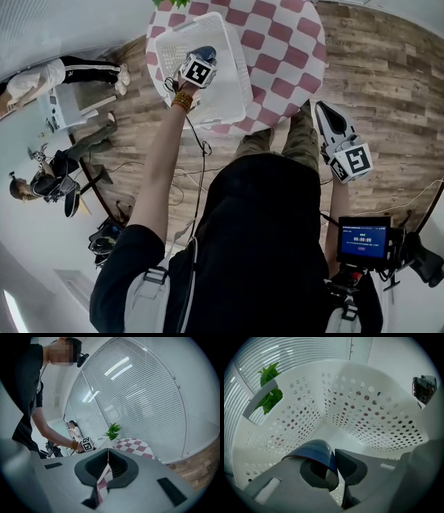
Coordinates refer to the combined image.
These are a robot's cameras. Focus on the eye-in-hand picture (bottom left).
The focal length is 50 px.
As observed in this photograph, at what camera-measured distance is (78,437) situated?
58.49 inches

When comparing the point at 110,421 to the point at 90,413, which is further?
the point at 90,413

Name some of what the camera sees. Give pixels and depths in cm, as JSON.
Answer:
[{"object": "table", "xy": [134, 444], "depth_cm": 50.2}]

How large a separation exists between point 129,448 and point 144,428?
0.979ft

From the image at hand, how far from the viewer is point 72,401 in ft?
4.365

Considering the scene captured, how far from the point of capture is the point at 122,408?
0.638 metres

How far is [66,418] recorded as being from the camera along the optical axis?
2391mm

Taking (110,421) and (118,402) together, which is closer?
(118,402)

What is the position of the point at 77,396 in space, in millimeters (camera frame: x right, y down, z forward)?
(-793, -690, 1088)

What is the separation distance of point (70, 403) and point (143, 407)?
6.447 ft

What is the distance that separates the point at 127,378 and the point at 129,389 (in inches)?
5.50

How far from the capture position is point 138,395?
0.490m

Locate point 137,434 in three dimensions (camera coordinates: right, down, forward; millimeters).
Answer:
(365, 141, 627)

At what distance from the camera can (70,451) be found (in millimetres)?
1269

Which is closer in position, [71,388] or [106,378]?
[106,378]

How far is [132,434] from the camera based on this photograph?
66.3 cm

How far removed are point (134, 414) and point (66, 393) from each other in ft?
7.556

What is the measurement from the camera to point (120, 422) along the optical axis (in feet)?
2.344
